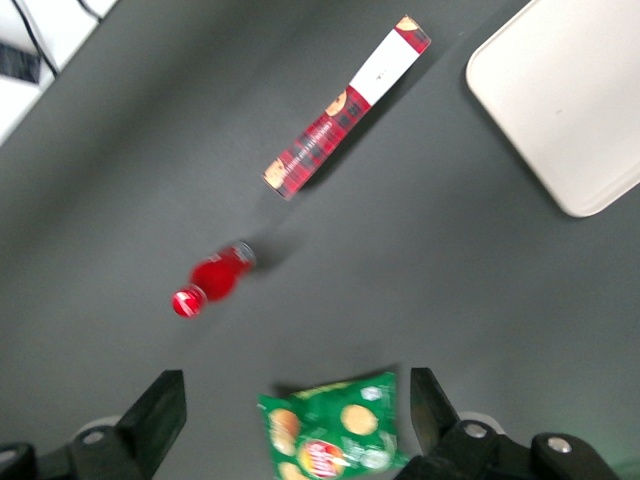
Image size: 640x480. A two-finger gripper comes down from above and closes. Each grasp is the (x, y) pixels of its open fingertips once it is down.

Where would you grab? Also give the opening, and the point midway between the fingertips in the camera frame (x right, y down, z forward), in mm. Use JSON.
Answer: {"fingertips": [[182, 269], [221, 310]], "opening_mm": 61, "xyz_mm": [-130, 48, 416]}

